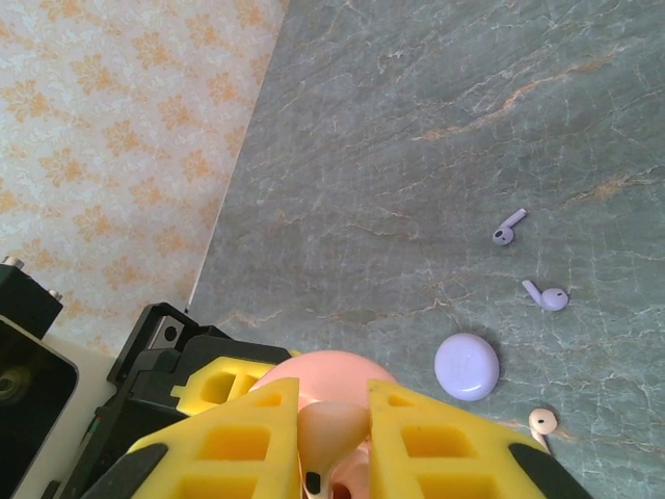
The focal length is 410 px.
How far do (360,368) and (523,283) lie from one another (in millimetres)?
234

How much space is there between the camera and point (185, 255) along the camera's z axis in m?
0.75

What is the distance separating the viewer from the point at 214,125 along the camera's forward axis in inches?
28.45

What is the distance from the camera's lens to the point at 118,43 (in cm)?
60.1

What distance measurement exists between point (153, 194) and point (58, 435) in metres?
0.62

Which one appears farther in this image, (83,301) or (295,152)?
(83,301)

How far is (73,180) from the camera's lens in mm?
607

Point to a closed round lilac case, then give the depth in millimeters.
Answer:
[467, 366], 300 millimeters

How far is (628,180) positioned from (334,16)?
1.491ft

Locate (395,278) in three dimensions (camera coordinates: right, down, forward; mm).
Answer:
(56, 31, 389)

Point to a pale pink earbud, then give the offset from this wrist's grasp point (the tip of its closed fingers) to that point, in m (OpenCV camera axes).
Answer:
(338, 426), offset (0.000, 0.004, -0.006)

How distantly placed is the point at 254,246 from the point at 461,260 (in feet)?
1.07

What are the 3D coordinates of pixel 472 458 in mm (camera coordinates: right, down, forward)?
(20, 32, 60)

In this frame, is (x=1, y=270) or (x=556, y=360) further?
(x=556, y=360)

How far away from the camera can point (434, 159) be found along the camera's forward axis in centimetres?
38.6

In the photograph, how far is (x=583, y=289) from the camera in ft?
0.90

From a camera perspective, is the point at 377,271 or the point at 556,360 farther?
the point at 377,271

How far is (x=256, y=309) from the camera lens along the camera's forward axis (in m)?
0.54

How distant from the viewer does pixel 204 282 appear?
2.183 feet
